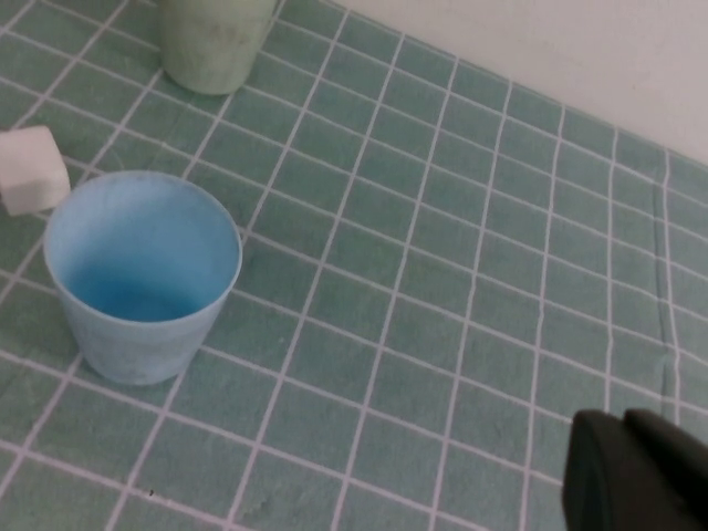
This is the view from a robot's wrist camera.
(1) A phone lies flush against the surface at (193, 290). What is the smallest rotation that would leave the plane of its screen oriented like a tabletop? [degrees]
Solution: 85
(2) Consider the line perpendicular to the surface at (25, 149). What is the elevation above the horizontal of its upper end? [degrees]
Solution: 85
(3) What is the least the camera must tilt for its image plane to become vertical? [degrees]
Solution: 51
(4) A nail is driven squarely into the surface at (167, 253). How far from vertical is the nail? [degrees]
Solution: 81
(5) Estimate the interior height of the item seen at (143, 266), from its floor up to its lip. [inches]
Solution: 3.4
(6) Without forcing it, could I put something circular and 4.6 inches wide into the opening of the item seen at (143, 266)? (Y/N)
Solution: N
